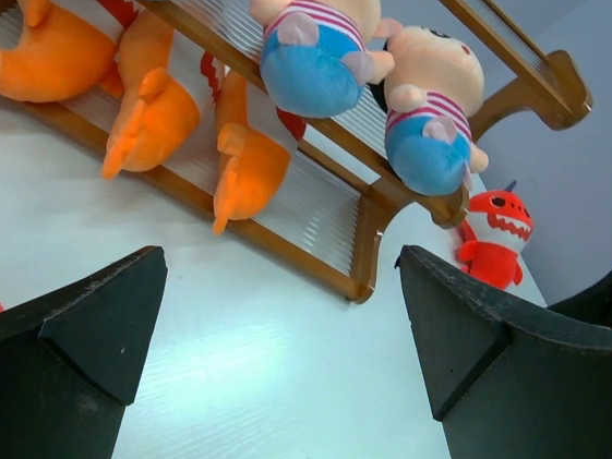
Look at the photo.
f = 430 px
Seen from the wrist camera, the striped doll seen at (430, 95) is offset from the fingertips by 12.4 cm right.
The gripper's remaining advance to be level with the striped doll seen at (430, 95) is 23.4 cm.
